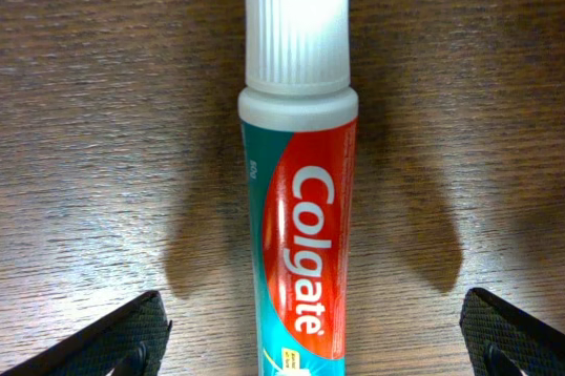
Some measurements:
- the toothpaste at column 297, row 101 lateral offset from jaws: 0.002 m left.
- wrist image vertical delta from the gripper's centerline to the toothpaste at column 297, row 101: 0.060 m up.
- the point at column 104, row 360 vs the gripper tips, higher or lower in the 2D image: Lower.
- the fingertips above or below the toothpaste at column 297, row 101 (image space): Below.
